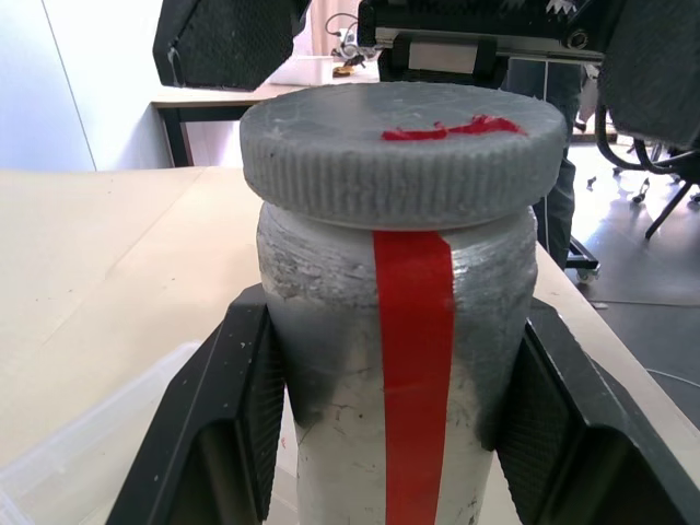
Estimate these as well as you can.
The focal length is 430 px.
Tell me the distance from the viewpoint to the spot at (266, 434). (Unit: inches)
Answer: Approximately 2.8 in.
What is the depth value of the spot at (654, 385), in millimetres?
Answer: Close to 232 mm.
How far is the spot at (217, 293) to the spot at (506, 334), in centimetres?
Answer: Roughly 27.1 cm.
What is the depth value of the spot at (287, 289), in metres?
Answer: It's about 0.064 m away.
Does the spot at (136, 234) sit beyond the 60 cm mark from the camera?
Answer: No.
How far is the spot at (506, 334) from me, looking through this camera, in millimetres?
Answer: The depth is 64 mm.
